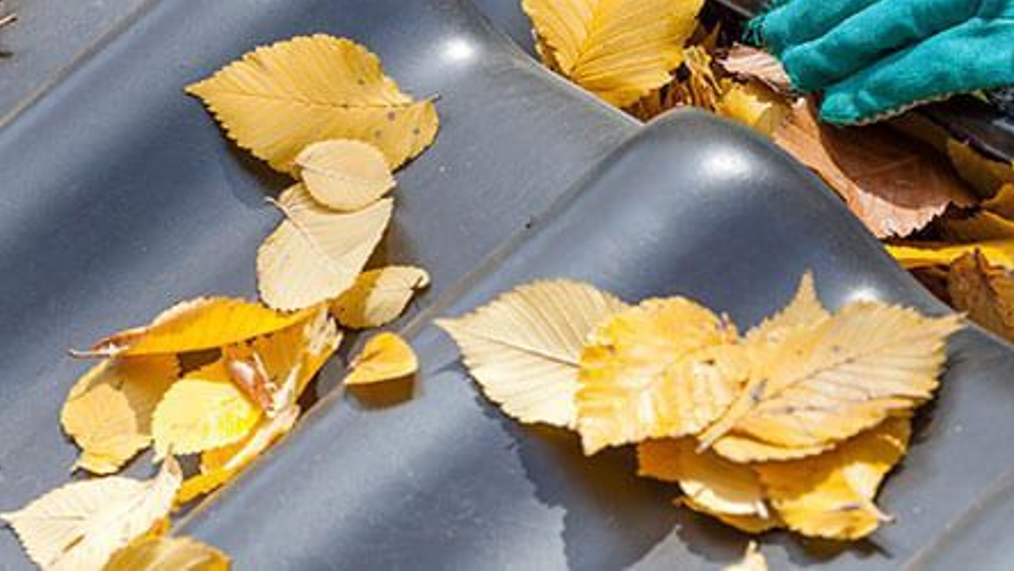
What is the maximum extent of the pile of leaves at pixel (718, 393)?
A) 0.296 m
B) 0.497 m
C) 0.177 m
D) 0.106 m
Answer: C) 0.177 m
